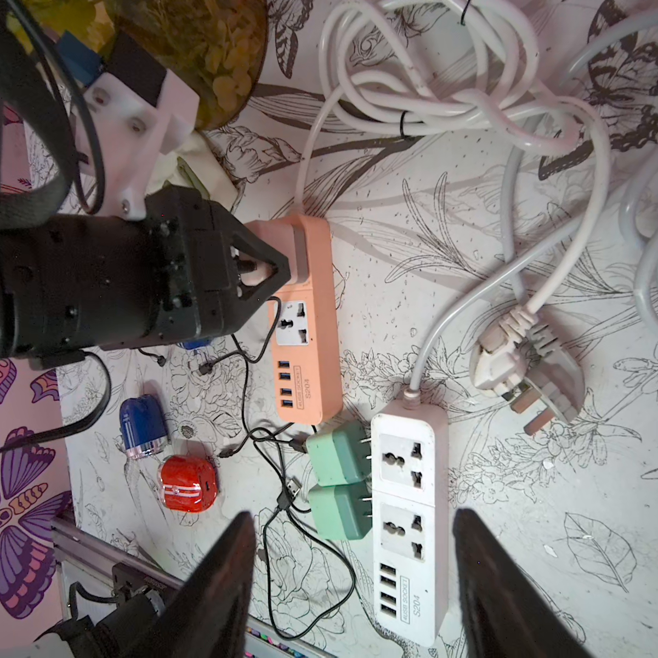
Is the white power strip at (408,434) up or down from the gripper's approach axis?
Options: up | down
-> down
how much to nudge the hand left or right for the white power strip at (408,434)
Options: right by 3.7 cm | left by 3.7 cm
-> right by 3.7 cm
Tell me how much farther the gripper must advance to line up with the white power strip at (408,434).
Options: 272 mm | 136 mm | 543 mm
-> 136 mm
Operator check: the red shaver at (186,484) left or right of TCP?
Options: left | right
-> left
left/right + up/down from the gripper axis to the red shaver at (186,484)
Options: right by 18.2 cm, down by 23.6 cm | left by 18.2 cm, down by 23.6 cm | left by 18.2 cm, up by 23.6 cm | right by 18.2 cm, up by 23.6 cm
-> left by 18.2 cm, down by 23.6 cm
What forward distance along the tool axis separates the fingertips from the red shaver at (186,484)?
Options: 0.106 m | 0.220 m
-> 0.220 m
